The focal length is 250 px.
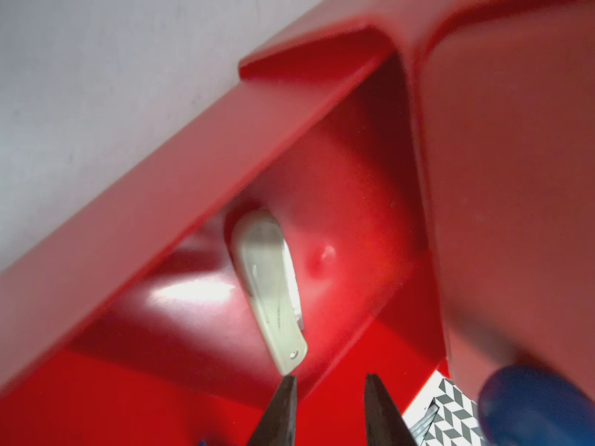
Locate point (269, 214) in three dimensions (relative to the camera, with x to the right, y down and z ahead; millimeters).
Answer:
(-11, -3, 106)

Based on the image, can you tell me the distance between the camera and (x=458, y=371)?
0.385 ft

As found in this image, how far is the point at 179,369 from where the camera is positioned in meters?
0.120

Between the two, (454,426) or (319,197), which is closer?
(319,197)

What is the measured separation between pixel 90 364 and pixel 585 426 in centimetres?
15.7

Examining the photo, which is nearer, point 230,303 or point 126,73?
point 126,73

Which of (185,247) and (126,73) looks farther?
(185,247)

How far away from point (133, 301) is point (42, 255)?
3.5 cm

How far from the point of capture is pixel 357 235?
0.524ft

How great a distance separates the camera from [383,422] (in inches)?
2.52

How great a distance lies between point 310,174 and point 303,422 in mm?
190

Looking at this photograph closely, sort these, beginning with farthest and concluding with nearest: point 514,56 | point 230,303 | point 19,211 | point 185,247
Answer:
point 230,303
point 185,247
point 19,211
point 514,56

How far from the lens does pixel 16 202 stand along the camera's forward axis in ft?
0.232

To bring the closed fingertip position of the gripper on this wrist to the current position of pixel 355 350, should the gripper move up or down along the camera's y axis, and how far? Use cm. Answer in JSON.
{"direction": "down", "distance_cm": 4.9}

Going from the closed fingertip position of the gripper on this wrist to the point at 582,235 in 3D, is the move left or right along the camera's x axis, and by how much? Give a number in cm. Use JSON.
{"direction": "right", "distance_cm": 4.1}

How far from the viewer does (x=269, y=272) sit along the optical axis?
11.3cm

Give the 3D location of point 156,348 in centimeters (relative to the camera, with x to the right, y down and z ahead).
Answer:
(-6.1, 5.1, 10.9)

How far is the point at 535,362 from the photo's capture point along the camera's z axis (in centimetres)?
7.0

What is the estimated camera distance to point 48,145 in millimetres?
71

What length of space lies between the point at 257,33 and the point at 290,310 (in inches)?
4.53

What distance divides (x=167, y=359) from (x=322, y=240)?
3.66 inches

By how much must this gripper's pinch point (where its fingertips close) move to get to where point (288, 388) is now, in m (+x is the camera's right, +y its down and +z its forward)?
(-0.008, -0.003, -0.012)

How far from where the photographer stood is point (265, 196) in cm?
11.2

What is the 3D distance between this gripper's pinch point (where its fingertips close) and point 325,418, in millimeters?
137

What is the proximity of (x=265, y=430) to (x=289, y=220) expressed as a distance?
0.261ft

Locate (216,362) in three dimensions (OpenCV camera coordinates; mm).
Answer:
(-42, 70, 133)

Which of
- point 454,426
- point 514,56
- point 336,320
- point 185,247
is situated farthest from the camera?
point 454,426
